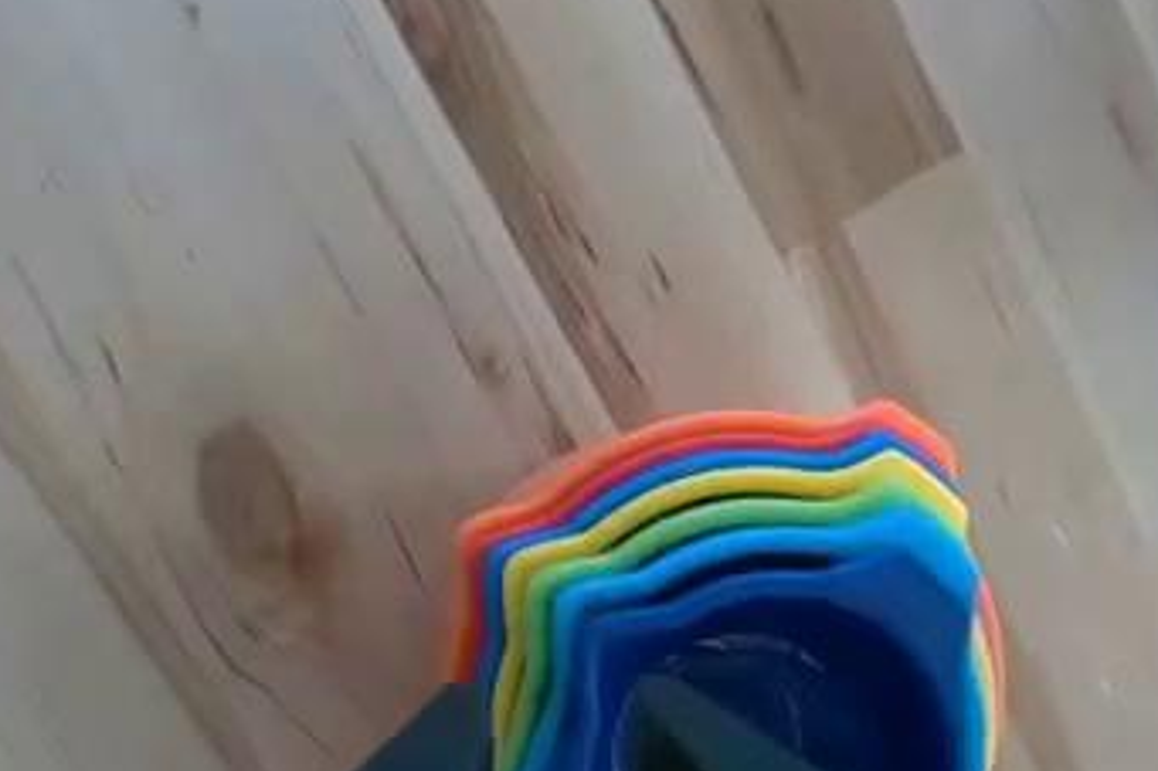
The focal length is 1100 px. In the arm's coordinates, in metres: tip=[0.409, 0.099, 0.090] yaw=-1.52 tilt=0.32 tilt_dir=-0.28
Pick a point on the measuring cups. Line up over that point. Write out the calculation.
Measuring cups: at (742, 657)
Spot straight below the gripper: (526, 669)
Gap right in the image ≈ 0.029 m
Gap up in the image ≈ 0.001 m
Image right, in the arm's axes = (cos(yaw), sin(yaw)) = (cos(-1.52), sin(-1.52)) = (0.051, -0.999)
Image up, in the arm's axes = (-sin(yaw), cos(yaw)) = (0.999, 0.051)
Move = gap right · image right + gap up · image up = 0.029 · (0.051, -0.999) + 0.001 · (0.999, 0.051) = (0.002, -0.029) m
Goal = tip + move = (0.409, 0.099) + (0.002, -0.029) = (0.411, 0.070) m
Length of the move = √(0.002² + (-0.029)²) = 0.029 m
Lined up already (within 0.02 m)? 0.029 ≥ 0.02, so no
